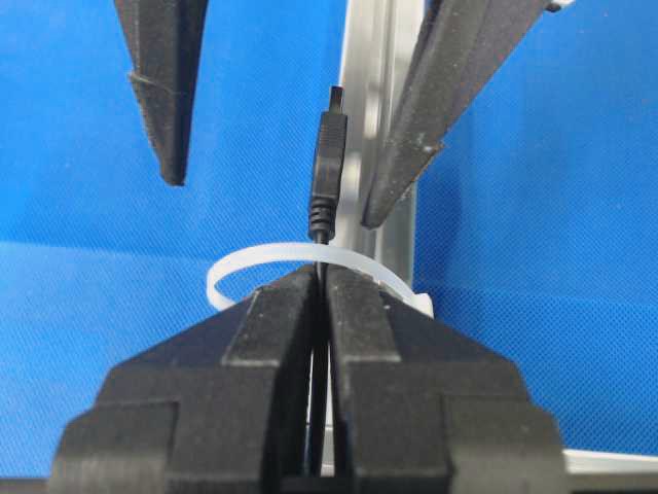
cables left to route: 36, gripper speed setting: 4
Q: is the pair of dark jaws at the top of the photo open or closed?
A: open
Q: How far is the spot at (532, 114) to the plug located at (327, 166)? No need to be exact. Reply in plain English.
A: It comes to 0.13 meters.
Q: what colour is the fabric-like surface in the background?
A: blue
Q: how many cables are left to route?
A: 36 cables
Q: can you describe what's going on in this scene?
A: a black cable with a small connector on its end is held between dark gripper fingers at the bottom of the view. a white curved loop passes behind the cable, and two more dark jaws reach in from the top. behind them there's a pale metal bar and a blue textured surface.
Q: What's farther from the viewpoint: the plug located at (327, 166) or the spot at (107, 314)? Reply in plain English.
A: The spot at (107, 314), I'd say.
